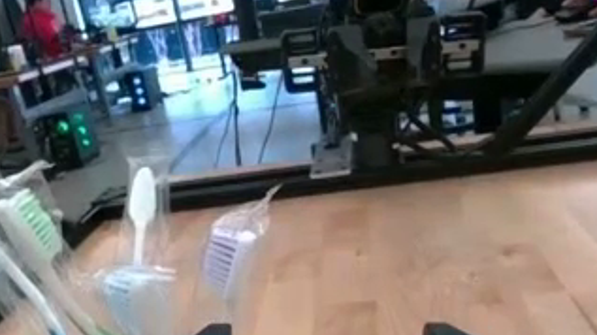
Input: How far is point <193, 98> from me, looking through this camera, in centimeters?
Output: Approximately 568.9cm.
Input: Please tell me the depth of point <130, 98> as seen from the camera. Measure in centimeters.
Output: Close to 558.1cm.
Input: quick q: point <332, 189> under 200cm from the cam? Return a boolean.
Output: True
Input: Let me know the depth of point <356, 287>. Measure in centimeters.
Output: 50.5cm, roughly.
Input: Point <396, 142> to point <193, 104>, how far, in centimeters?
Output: Looks like 509.7cm.
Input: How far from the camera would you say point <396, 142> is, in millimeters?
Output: Estimated at 761mm.
